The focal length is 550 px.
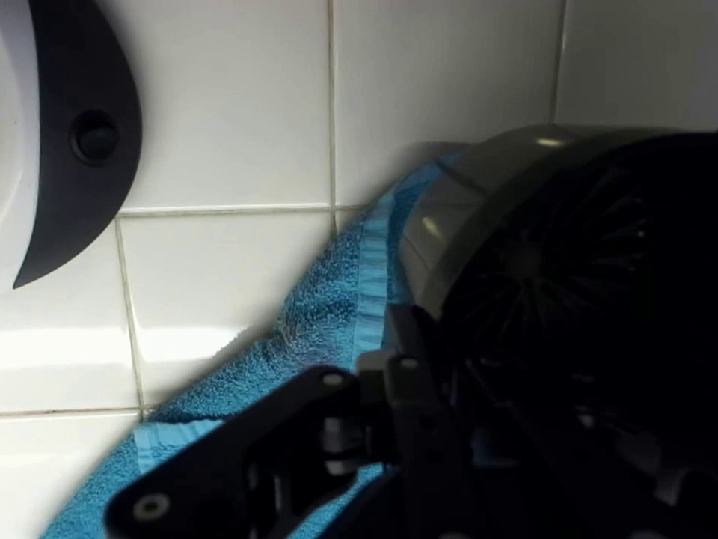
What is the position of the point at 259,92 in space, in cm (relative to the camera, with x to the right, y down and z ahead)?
(-4.9, -8.6, 26.4)

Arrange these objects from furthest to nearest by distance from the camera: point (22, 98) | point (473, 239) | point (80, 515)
point (80, 515) > point (22, 98) > point (473, 239)

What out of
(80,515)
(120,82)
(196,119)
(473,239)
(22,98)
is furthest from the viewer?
(80,515)

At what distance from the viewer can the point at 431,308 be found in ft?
0.540

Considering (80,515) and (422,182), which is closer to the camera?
(422,182)

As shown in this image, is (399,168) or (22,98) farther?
(399,168)

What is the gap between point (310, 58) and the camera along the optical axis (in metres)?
0.262

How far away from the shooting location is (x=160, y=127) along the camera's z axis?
26.4 cm

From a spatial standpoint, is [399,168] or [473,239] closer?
[473,239]

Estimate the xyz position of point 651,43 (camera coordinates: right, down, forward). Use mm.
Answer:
(141, -110, 277)

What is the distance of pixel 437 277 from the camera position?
154 millimetres

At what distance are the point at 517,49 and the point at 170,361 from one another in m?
0.244

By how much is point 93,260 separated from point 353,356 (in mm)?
146

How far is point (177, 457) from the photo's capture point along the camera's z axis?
0.095 meters

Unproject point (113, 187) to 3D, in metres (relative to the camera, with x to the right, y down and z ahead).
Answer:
(-0.117, -0.039, 0.254)

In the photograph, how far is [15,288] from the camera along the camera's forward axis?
26.1 cm

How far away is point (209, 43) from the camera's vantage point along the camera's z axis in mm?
255

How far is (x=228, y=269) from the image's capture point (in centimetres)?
29.0

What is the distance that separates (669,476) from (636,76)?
0.233 metres

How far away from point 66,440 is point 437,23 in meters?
0.306

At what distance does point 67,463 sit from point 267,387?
141mm

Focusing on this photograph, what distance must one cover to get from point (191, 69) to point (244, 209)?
0.236 ft

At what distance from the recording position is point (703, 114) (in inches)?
11.43
